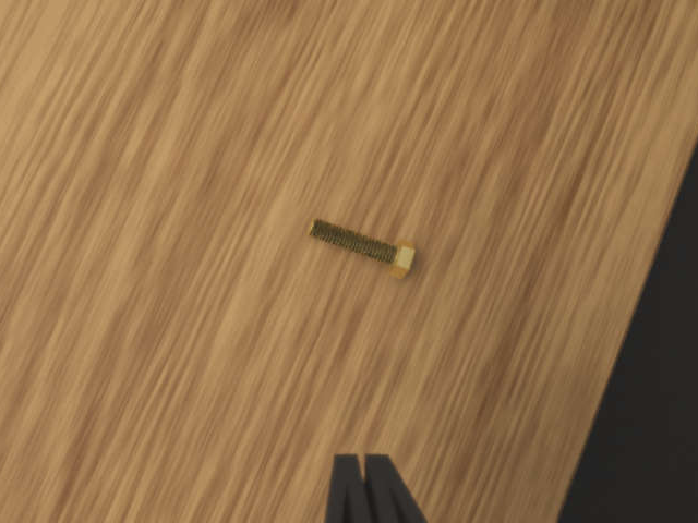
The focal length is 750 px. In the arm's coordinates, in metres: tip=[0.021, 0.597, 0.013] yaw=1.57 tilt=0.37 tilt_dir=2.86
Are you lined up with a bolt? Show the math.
Bolt: pixel (365, 246)
Going straight down, the gripper lands at: (270, 405)
Gap right in the image ~ 0.025 m
Gap up in the image ~ 0.043 m
Image right, in the arm's axes = (cos(yaw), sin(yaw)) = (cos(1.57), sin(1.57)) = (0.001, 1.000)
Image up, in the arm's axes = (-sin(yaw), cos(yaw)) = (-1.000, 0.001)
Move = gap right * image right + gap up * image up = 0.025 * (0.001, 1.000) + 0.043 * (-1.000, 0.001) = (-0.043, 0.025) m
New position = tip + move = (0.021, 0.597) + (-0.043, 0.025) = (-0.022, 0.622) m
Length of the move = sqrt((-0.043)**2 + 0.025**2) = 0.050 m
Lined up (within 0.02 m)? 0.050 >= 0.02, so no
